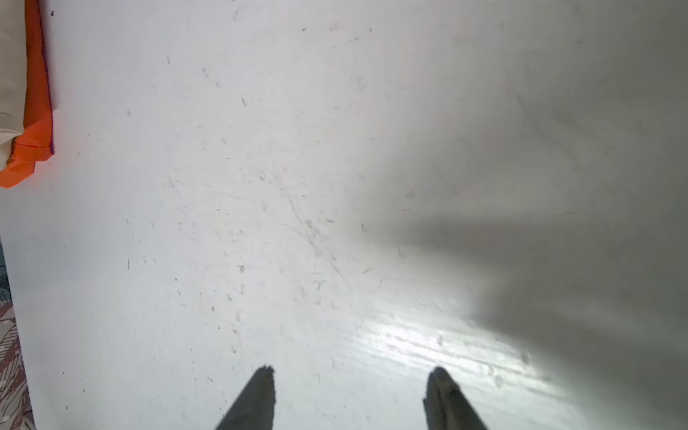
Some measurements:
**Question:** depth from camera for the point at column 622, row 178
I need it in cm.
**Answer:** 8 cm

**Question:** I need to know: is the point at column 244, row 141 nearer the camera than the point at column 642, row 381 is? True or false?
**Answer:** False

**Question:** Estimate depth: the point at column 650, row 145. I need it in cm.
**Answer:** 8 cm

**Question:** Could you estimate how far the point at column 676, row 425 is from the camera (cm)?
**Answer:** 9 cm

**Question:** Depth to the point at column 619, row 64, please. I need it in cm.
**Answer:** 8 cm

